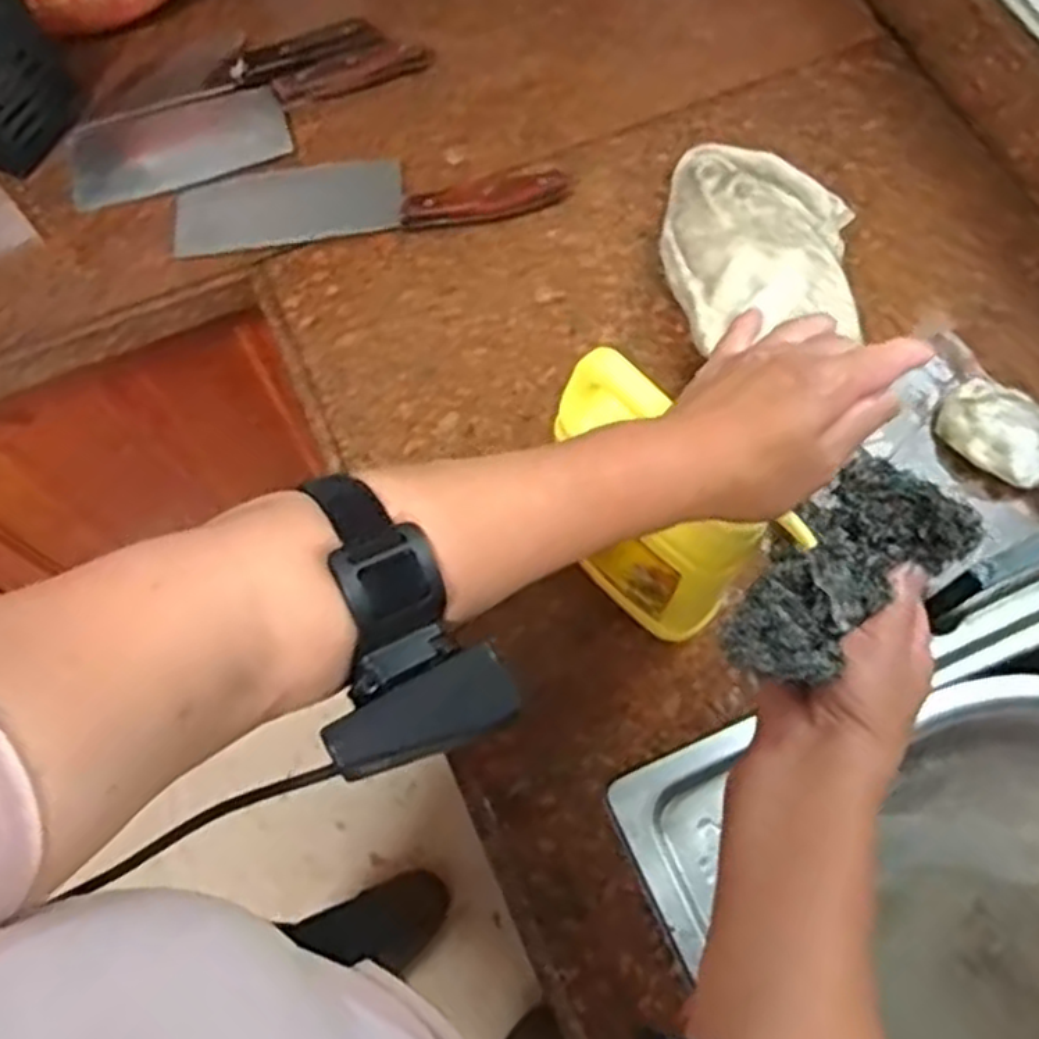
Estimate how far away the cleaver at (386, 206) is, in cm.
74.4
